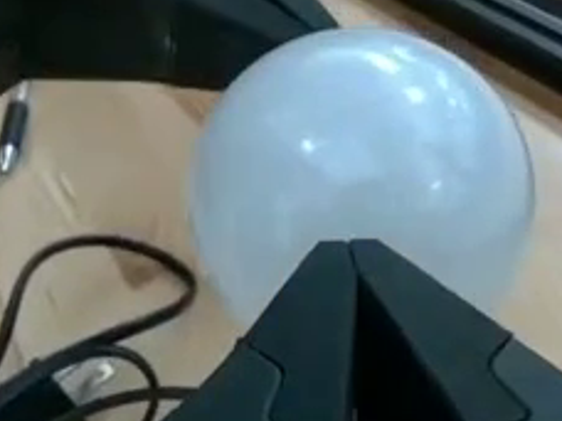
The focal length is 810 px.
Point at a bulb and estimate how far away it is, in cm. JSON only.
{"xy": [361, 141], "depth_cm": 12.8}
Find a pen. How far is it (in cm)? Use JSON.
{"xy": [16, 116], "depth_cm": 41.5}
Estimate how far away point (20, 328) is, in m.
0.310
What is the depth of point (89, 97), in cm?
42.7
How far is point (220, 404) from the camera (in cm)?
6.3
